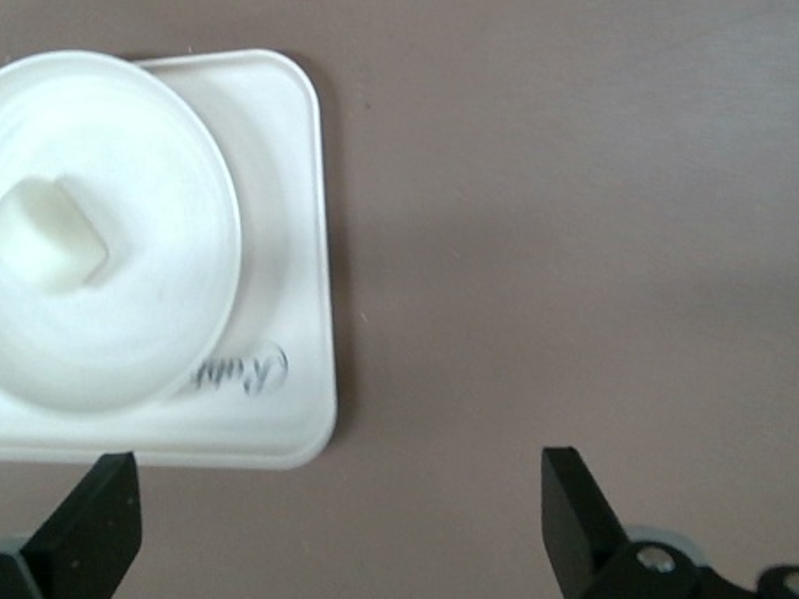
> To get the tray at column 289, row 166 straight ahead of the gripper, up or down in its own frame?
up
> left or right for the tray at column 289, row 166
left
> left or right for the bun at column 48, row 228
left
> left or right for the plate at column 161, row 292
left
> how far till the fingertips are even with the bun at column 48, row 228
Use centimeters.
approximately 19.8 centimeters
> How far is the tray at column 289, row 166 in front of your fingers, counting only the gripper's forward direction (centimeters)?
approximately 20.2 centimeters
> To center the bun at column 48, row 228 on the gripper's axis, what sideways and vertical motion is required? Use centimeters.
16.3 centimeters left; 2.9 centimeters up
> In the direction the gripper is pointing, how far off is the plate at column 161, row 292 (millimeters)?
approximately 211 millimeters
